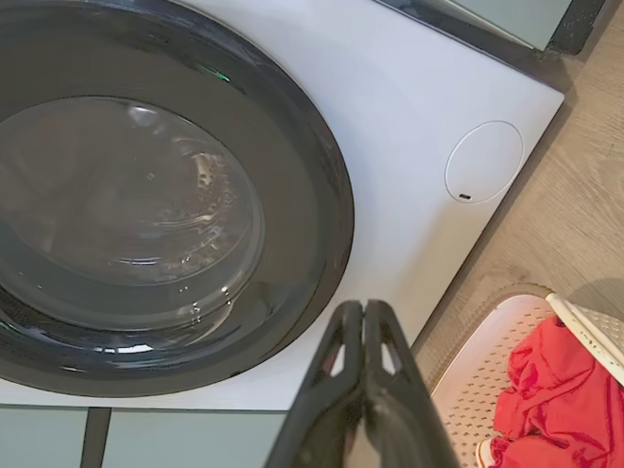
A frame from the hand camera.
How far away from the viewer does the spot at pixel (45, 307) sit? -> 56.9 centimeters
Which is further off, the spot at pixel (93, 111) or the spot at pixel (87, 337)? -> the spot at pixel (87, 337)
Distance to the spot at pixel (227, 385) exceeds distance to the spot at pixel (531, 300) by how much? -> 28.2 centimeters
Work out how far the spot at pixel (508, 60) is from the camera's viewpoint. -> 52.8 centimeters
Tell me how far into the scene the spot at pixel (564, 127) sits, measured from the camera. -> 58.2 centimeters
